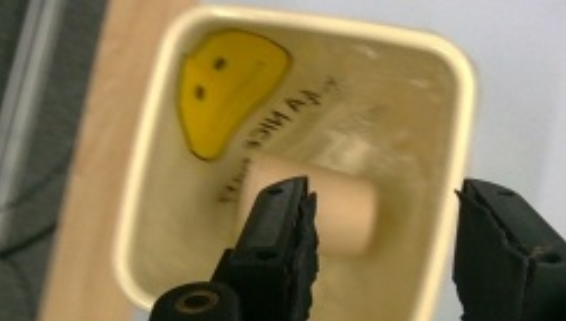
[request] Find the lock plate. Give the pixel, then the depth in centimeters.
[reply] I'd need a view that shows the lock plate, and this one doesn't.
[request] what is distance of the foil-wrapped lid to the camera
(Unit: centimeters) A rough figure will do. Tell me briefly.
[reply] There isn't a foil-wrapped lid in this view.
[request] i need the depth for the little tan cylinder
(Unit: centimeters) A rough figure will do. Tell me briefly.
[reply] 32 centimetres.
